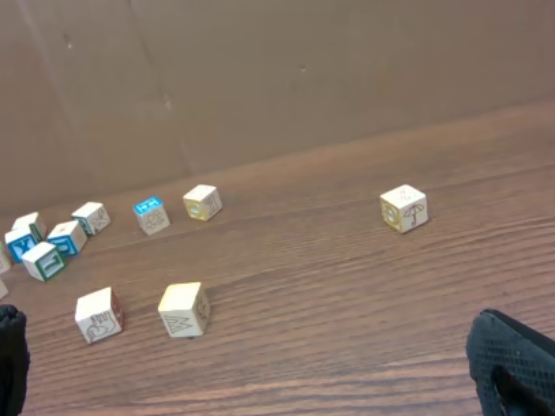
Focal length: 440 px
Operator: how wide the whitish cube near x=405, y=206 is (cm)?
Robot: Probably around 4.3 centimetres.
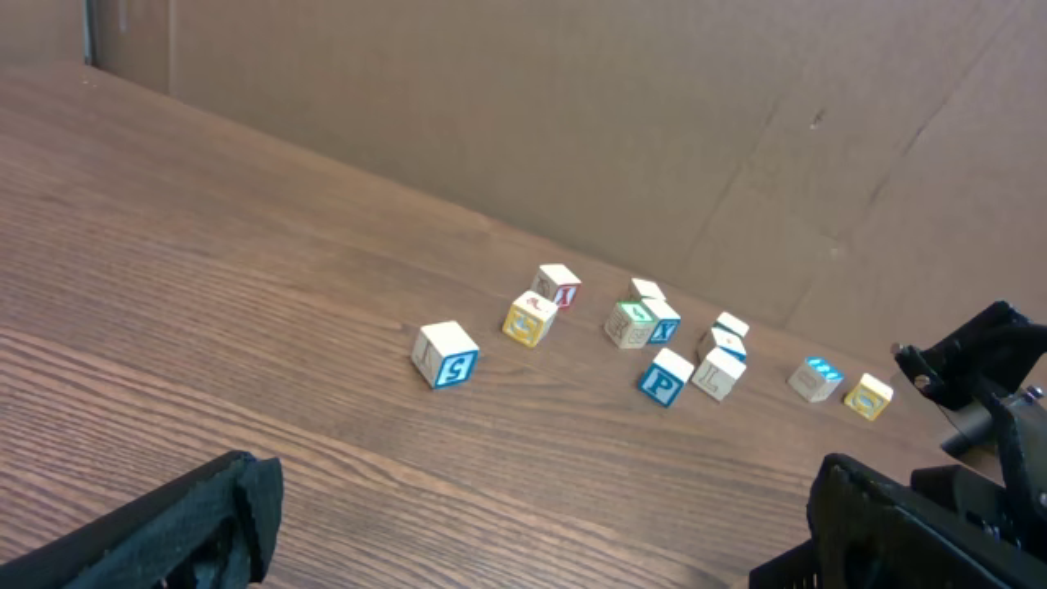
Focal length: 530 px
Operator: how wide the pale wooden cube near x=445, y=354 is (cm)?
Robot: Probably around 3.8 centimetres.
